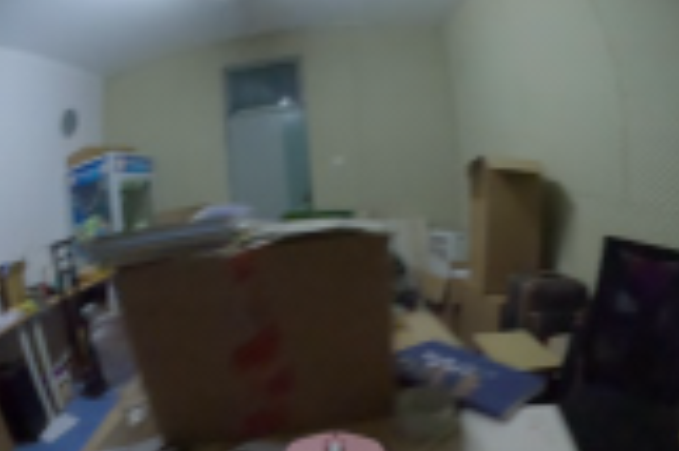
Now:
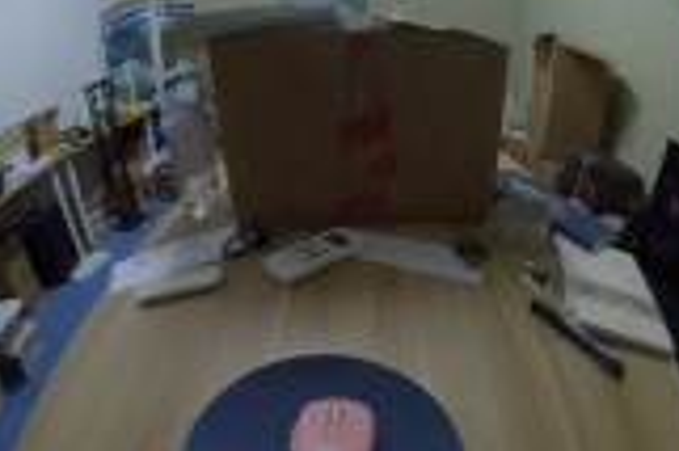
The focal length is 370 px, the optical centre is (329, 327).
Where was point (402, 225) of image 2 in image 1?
[309, 431]
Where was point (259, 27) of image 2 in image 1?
[153, 256]
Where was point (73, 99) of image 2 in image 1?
[40, 253]
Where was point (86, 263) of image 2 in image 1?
[54, 426]
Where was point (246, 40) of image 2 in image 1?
[144, 270]
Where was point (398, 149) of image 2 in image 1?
[292, 365]
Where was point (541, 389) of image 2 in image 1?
out of view
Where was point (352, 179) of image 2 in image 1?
[254, 397]
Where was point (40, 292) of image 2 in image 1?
[11, 446]
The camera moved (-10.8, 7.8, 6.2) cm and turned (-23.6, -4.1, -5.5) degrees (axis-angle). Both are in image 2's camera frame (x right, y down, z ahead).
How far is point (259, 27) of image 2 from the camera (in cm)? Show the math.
In image 1: (153, 256)
Lens distortion: too large to triangulate
Estimated depth ≈ 34.8 cm
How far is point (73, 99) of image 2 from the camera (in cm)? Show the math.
In image 1: (40, 253)
Lens distortion: too large to triangulate
Estimated depth ≈ 205.6 cm
